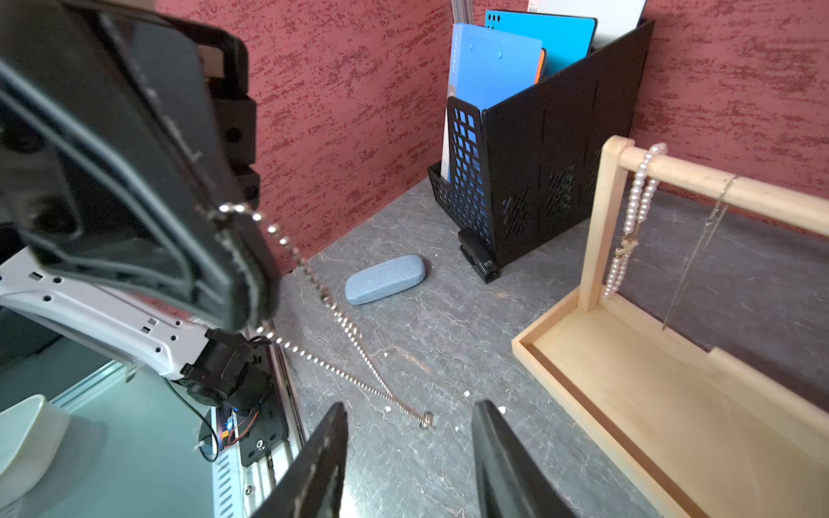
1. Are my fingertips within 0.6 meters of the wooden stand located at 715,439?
yes
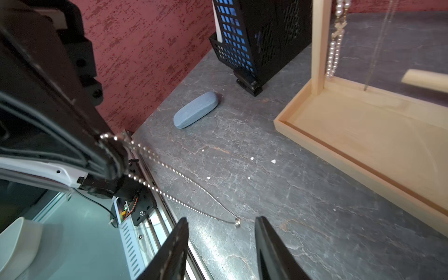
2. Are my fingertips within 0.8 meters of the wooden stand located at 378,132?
yes
